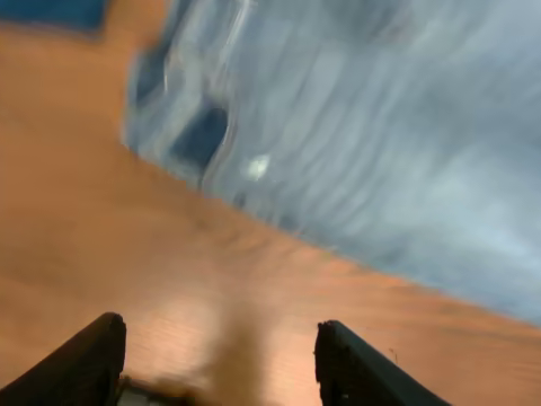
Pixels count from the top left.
**Question:** gap between jaw tips and the blue garment located at (373, 118)?
A) 307mm B) 67mm C) 31mm D) 143mm
**Answer:** A

